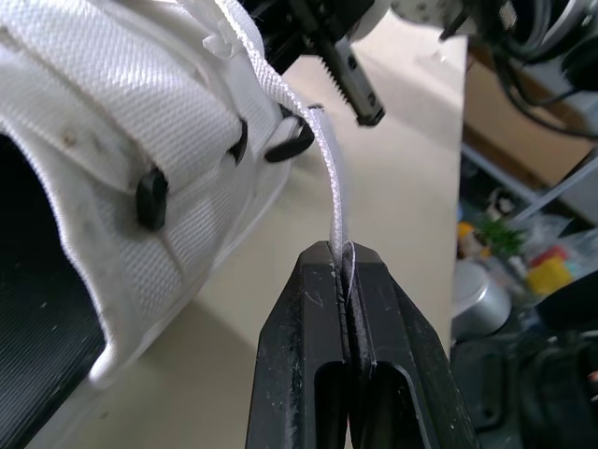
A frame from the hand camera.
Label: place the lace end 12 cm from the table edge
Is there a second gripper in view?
Yes, part of another black gripper is visible near the top.
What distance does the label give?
12 cm
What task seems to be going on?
The robot seems to be pulling or threading a white lace on a white fabric item with black fittings.
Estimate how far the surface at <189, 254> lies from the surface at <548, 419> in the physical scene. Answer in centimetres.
26.5 cm
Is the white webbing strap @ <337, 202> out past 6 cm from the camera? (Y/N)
Y
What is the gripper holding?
It is holding a thin white strap or lace between its black jaws.
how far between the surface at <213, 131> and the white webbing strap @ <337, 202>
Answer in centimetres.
3.1 cm
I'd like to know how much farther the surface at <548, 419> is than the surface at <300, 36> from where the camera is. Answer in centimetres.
7.9 cm
